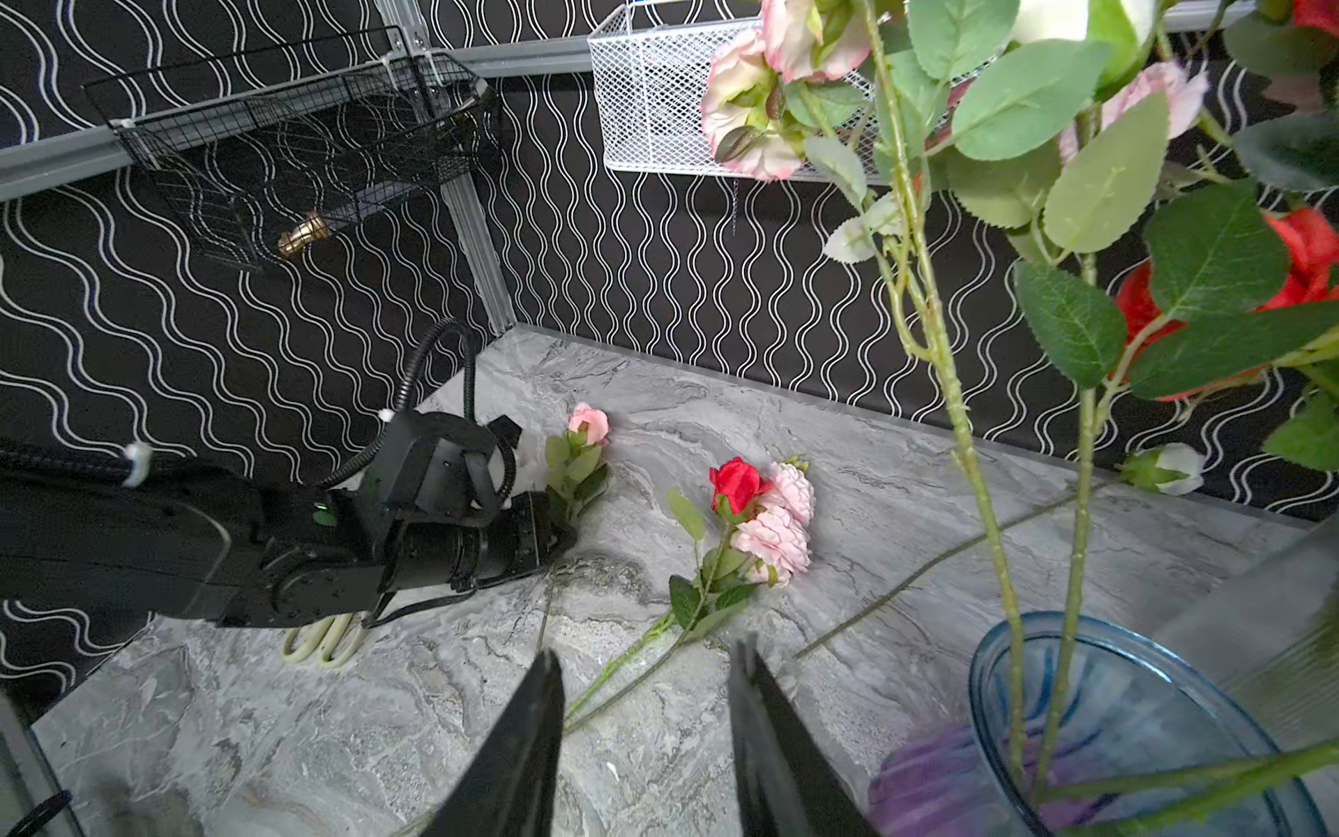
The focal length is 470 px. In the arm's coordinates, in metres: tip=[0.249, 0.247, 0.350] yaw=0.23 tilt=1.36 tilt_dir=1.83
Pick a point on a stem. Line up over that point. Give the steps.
Stem: pixel (1201, 800)
Going straight down, the gripper lands: below the image
Error right in the image ≈ 0.196 m
Error up in the image ≈ 0.008 m
Image right, in the arm's axes = (cos(yaw), sin(yaw)) = (cos(0.23), sin(0.23)) = (0.974, 0.228)
Image up, in the arm's axes = (-sin(yaw), cos(yaw)) = (-0.228, 0.974)
Move = error right × image right + error up × image up = 0.196 × (0.974, 0.228) + 0.008 × (-0.228, 0.974) = (0.189, 0.052) m
Goal = tip + move = (0.249, 0.247) + (0.189, 0.052) = (0.438, 0.299) m
Distance to move = √(0.189² + 0.052²) = 0.196 m
Already lined up (within 0.02 m)? 0.196 ≥ 0.02, so no
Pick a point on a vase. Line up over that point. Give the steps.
Vase: pixel (1146, 719)
Going straight down, the gripper lands: below the image
Error right in the image ≈ 0.194 m
Error up in the image ≈ 0.032 m
Image right, in the arm's axes = (cos(yaw), sin(yaw)) = (cos(0.23), sin(0.23)) = (0.974, 0.228)
Image up, in the arm's axes = (-sin(yaw), cos(yaw)) = (-0.228, 0.974)
Move = error right × image right + error up × image up = 0.194 × (0.974, 0.228) + 0.032 × (-0.228, 0.974) = (0.182, 0.075) m
Goal = tip + move = (0.249, 0.247) + (0.182, 0.075) = (0.431, 0.322) m
Distance to move = √(0.182² + 0.075²) = 0.197 m
Already lined up (within 0.02 m)? 0.197 ≥ 0.02, so no
